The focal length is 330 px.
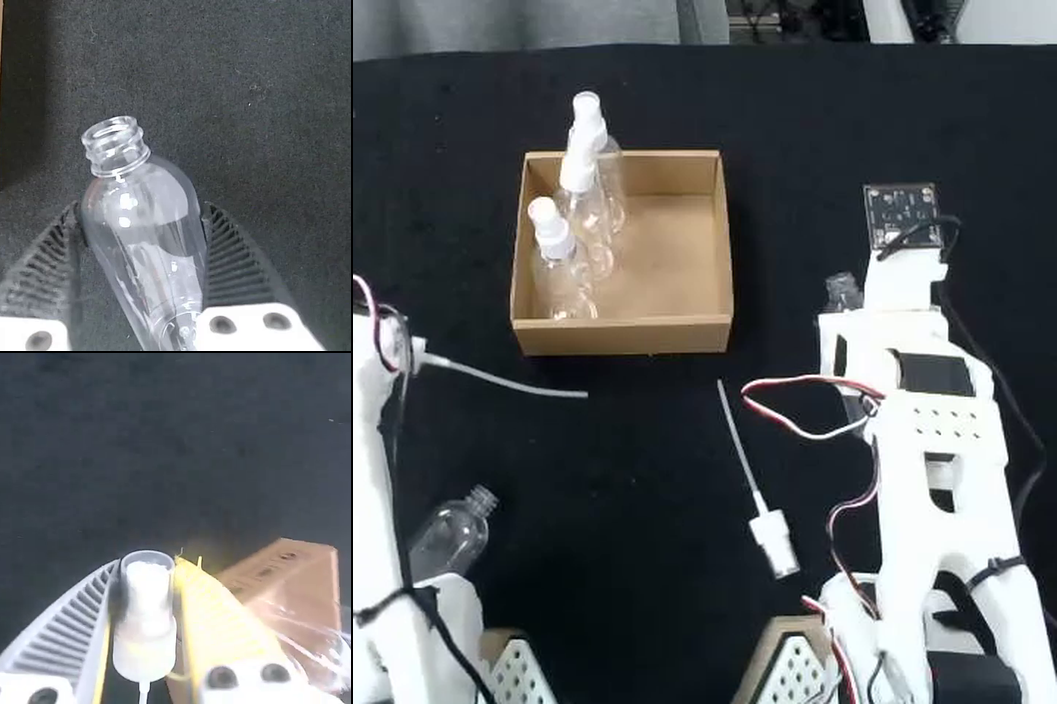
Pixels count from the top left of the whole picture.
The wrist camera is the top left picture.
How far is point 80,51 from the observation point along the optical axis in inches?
7.54

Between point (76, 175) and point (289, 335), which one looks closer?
point (289, 335)

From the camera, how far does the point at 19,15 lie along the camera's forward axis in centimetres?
19.1

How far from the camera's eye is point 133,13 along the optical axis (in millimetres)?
196

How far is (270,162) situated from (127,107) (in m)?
0.09

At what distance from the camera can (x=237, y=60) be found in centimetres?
19.7

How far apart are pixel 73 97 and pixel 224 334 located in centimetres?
15.4

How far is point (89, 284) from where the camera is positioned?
178mm

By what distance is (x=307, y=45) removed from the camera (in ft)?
0.66

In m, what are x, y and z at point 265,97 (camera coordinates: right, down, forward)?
(0.052, -0.045, 0.196)

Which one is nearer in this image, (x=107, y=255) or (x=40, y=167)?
(x=107, y=255)

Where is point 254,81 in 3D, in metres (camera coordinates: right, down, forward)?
(0.045, -0.055, 0.196)

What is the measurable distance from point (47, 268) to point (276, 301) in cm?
6.4

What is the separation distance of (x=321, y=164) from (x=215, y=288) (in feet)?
0.42

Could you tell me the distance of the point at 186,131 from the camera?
7.48 inches

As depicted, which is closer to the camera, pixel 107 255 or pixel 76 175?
pixel 107 255

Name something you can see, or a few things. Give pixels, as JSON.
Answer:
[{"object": "clear uncapped bottle", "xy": [141, 237]}]

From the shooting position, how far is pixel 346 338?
0.18m
